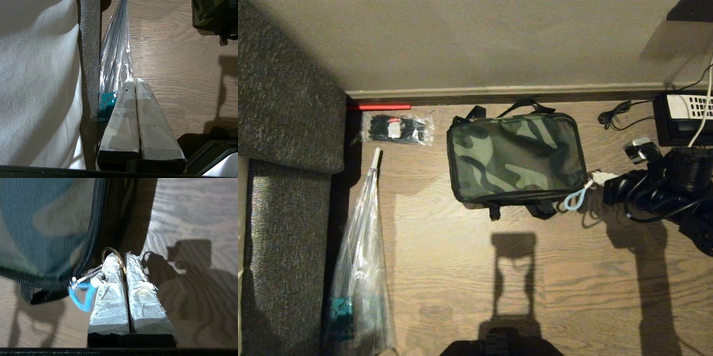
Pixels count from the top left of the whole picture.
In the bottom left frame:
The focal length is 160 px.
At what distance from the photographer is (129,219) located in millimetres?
270

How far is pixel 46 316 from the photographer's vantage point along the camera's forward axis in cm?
33.2

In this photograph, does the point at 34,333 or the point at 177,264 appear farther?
the point at 34,333

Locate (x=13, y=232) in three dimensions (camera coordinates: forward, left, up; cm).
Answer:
(13.3, 9.2, 3.0)

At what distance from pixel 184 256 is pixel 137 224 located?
91 mm

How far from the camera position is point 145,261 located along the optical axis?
274 millimetres

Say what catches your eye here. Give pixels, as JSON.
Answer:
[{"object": "metal ring", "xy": [108, 249]}, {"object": "blue clip", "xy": [83, 296]}]

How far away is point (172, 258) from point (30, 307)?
1.010 feet

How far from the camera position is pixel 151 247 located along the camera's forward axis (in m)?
0.269

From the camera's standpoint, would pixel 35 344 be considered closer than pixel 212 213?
No

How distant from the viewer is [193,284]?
0.263 m

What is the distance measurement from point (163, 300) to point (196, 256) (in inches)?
3.48

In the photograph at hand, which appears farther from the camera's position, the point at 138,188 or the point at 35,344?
the point at 35,344

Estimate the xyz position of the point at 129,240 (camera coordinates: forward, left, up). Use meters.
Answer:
(0.275, -0.018, 0.045)

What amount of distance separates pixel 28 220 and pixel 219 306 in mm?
286

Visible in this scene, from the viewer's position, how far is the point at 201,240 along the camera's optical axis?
9.94 inches

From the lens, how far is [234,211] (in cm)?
23.8

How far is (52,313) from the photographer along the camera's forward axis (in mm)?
327
